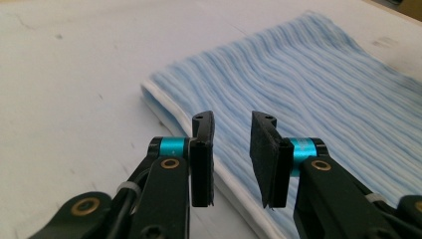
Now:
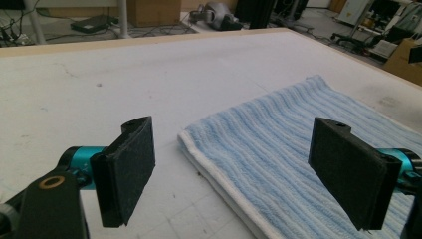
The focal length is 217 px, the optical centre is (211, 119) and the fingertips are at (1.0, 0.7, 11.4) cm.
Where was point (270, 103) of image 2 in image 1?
[248, 46]
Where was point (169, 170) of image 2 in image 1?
[130, 121]
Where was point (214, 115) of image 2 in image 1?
[185, 60]
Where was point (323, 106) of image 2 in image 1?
[309, 50]
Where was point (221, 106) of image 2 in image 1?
[193, 51]
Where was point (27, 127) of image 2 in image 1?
out of view
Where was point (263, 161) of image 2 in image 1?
[230, 111]
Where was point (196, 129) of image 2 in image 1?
[164, 77]
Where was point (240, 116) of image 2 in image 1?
[213, 60]
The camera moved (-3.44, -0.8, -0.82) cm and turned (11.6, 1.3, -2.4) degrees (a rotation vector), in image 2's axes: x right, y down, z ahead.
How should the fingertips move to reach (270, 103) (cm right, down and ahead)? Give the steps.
Same point in image 1: (248, 46)
Lens distortion: small
Without the rotation = (248, 46) rotated by (-11.6, -1.3, 2.4) degrees = (243, 94)
Disparity in x = 243 - 270 = -27 px
Pixels from centre = 243 - 211 = 32 px
Depth = (focal length × move right - pixels from centre × move ahead) / disparity = (217 × (-3.44) - 32 × (-0.82)) / (-27) = (-746.48 - (-26.24)) / (-27) = -720.24 / (-27) = 26.7 cm
Right of the camera = (x - centre x) × depth / focal length = (270 - 211) × 26.7 / 217 = 7.3 cm
Down from the camera = (y - centre y) × depth / focal length = (103 - 119) × 26.7 / 217 = -2.0 cm
Offset = (right, down, depth) - fingertips = (7.3, -2.0, 26.7) - (1.0, 0.7, 11.4) = (6.3, -2.7, 15.3) cm
Would the fingertips close on that exact spot? no
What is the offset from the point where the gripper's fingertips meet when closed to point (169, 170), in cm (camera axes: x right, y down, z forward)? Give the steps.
Same point in image 1: (130, 121)
Lens distortion: small
Without the rotation = (130, 121) rotated by (-11.6, -1.3, 2.4) degrees = (122, 162)
Disparity in x = 122 - 169 = -47 px
Pixels from centre = 122 - 211 = -89 px
Depth = (focal length × move right - pixels from centre × move ahead) / disparity = (217 × (-3.44) - (-89) × (-0.82)) / (-47) = (-746.48 - 72.98) / (-47) = -819.46 / (-47) = 17.4 cm
Right of the camera = (x - centre x) × depth / focal length = (169 - 211) × 17.4 / 217 = -3.4 cm
Down from the camera = (y - centre y) × depth / focal length = (170 - 119) × 17.4 / 217 = 4.1 cm
Offset = (right, down, depth) - fingertips = (-3.4, 4.1, 17.4) - (1.0, 0.7, 11.4) = (-4.4, 3.4, 6.0) cm
Would the fingertips close on that exact spot? no
